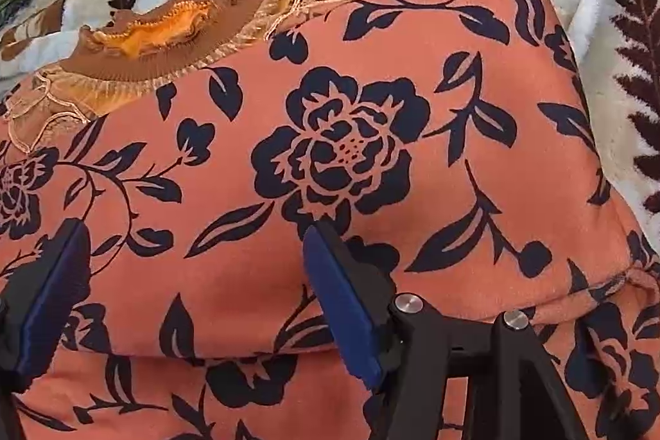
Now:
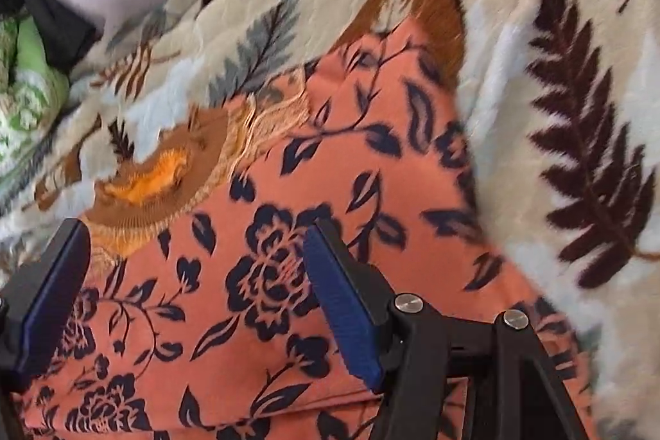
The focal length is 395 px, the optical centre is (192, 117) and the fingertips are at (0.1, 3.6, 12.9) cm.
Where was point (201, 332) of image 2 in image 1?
[207, 220]
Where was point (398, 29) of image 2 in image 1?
out of view
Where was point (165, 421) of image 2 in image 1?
[135, 342]
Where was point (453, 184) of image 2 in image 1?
[569, 83]
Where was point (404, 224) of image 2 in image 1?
[512, 115]
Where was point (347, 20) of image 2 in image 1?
out of view
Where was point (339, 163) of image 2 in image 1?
[425, 38]
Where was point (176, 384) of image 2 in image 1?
[158, 289]
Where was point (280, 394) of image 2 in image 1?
[324, 322]
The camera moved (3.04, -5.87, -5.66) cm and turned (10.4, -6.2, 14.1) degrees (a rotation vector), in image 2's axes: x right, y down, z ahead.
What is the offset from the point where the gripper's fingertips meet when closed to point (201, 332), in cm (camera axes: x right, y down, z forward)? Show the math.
Same point in image 1: (207, 220)
Lens distortion: large, but it has little effect on this depth
Corrected for the turn = (207, 220) rotated by (-10.4, 6.2, -14.1) degrees = (288, 290)
Disparity in x = 288 - 201 = 87 px
Pixels from centre = 288 - 192 = 96 px
Depth = (focal length * move right - pixels from centre * move ahead) / disparity = (395 * 3.04 - 96 * (-5.66)) / 87 = (1200.8 - (-543.36)) / 87 = 1744.16 / 87 = 20.0 cm
Right of the camera: about 0.6 cm
Down from the camera: about 12.1 cm
From the fingertips = (right, down, depth) - fingertips = (0.6, 12.1, 20.0) - (0.1, 3.6, 12.9) = (0.5, 8.5, 7.1) cm
Would the fingertips close on that exact spot? no
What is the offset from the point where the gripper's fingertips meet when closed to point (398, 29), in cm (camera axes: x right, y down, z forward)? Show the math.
Same point in image 1: out of view, so can't triangulate
Estimated depth: about 20.1 cm
Right of the camera: about 11.9 cm
Down from the camera: about -5.1 cm
From the fingertips = (right, down, depth) - fingertips = (11.9, -5.1, 20.1) - (0.1, 3.6, 12.9) = (11.8, -8.7, 7.2) cm
Would the fingertips close on that exact spot? no
